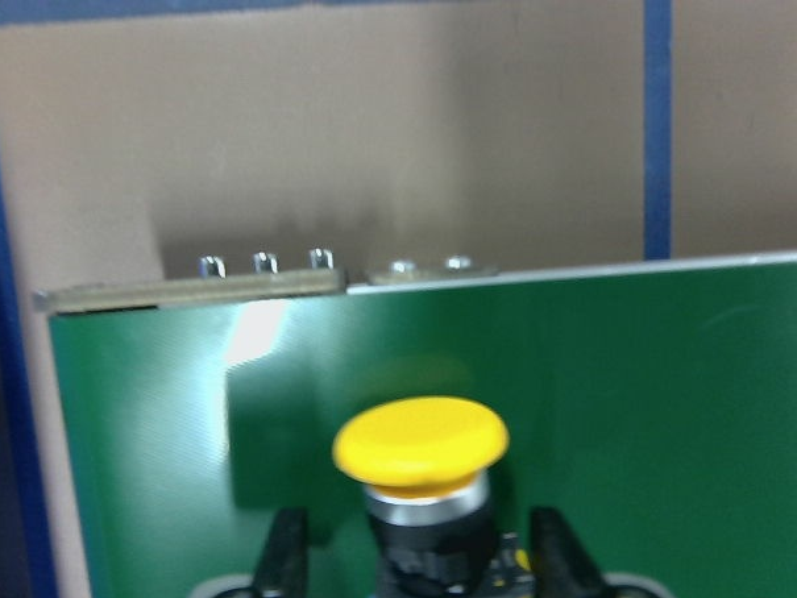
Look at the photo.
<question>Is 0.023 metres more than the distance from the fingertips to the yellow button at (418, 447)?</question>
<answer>Nope.</answer>
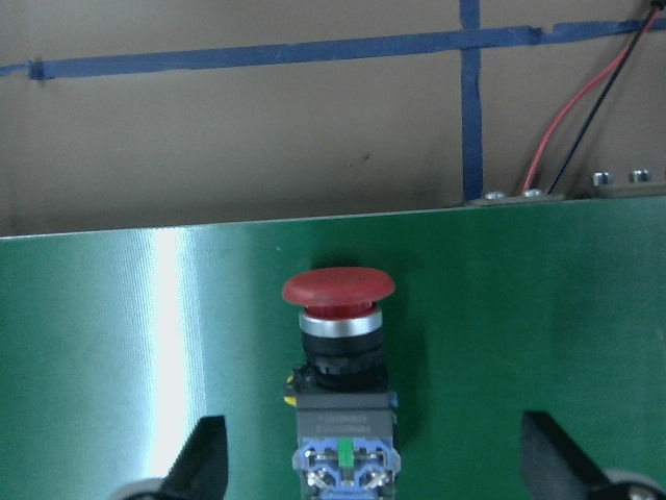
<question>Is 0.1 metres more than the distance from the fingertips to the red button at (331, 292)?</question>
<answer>Yep.</answer>
